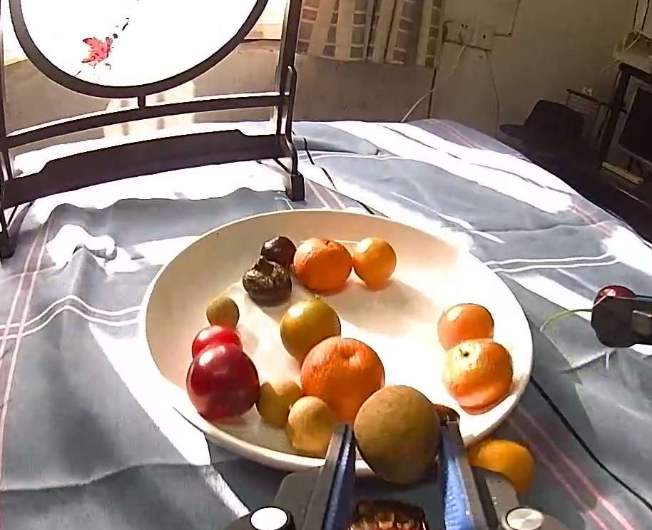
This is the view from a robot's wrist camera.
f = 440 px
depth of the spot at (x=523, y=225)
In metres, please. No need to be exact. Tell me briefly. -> Looks like 0.50 metres.
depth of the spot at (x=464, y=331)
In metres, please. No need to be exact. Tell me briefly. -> 0.26 metres or so.
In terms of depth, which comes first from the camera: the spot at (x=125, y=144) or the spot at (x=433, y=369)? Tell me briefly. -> It looks like the spot at (x=433, y=369) is nearer.
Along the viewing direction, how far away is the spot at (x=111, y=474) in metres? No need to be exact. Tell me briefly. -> 0.19 metres from the camera.
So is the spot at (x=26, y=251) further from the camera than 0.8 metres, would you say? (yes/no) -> No
